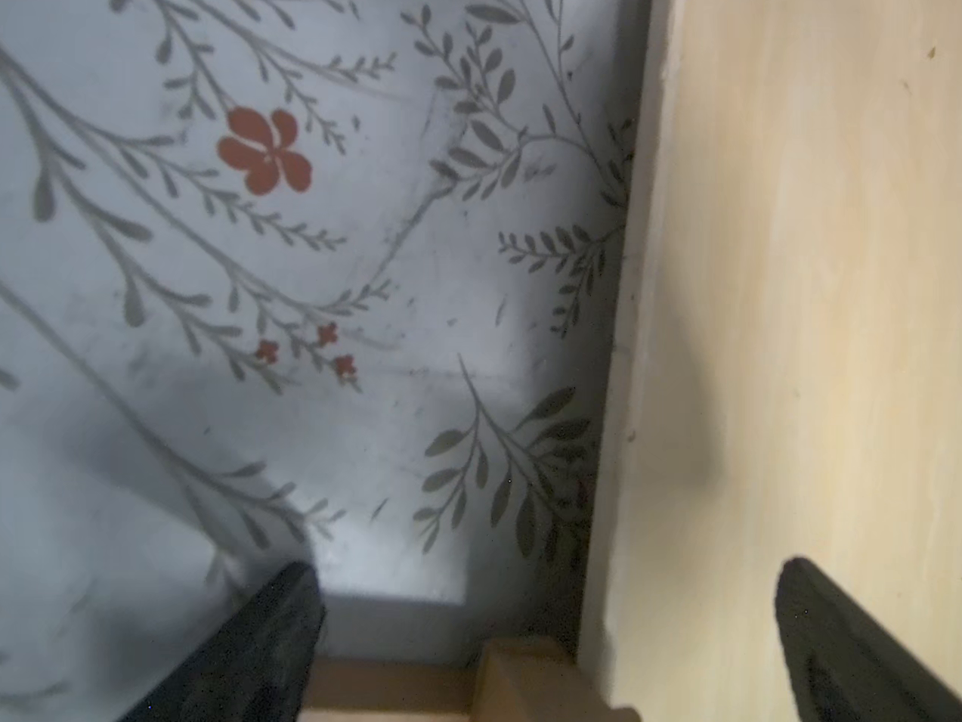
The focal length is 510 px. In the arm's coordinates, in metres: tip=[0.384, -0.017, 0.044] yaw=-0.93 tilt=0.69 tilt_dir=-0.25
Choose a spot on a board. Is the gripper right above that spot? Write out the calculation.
Board: pixel (840, 237)
Going straight down, the gripper lands at: (484, 527)
Gap right in the picture ≈ 0.094 m
Gap up in the picture ≈ 0.064 m
Picture right, in the arm's axes = (cos(yaw), sin(yaw)) = (cos(-0.93), sin(-0.93)) = (0.598, -0.802)
Picture up, in the arm's axes = (-sin(yaw), cos(yaw)) = (0.802, 0.598)
Move = gap right × picture right + gap up × picture up = 0.094 × (0.598, -0.802) + 0.064 × (0.802, 0.598) = (0.108, -0.037) m
Goal = tip + move = (0.384, -0.017) + (0.108, -0.037) = (0.492, -0.054) m
Length of the move = √(0.108² + (-0.037)²) = 0.114 m
Lined up (within 0.02 m)? 0.114 ≥ 0.02, so no
